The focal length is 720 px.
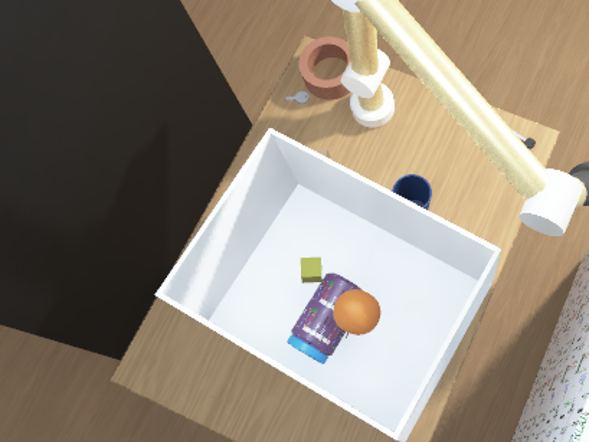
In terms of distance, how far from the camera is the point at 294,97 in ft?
4.532

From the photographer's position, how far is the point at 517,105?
2.016m

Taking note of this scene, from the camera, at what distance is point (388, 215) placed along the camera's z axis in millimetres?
1156

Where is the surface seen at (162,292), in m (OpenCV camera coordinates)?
(-0.186, 0.103, 1.075)

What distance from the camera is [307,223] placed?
4.250ft

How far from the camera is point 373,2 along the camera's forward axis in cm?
94.0

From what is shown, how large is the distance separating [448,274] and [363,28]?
442mm

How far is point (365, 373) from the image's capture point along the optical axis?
1.192 m

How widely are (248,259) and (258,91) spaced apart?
1007 mm

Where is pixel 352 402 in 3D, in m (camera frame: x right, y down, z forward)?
(0.095, 0.298, 1.182)

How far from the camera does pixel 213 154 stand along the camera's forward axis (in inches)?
79.35

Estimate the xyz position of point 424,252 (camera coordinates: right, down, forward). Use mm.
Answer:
(225, 56, 1236)

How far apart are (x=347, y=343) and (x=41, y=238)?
67.1cm

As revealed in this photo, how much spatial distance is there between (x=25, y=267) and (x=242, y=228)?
1.735ft

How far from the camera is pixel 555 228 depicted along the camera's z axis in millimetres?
873

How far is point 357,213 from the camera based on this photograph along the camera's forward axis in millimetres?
1266
